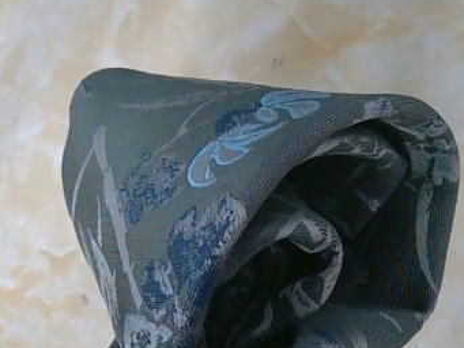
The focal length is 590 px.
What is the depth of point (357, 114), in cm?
9.3
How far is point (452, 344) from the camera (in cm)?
23.4
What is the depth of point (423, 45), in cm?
24.3
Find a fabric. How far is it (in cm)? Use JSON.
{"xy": [261, 197], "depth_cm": 8.4}
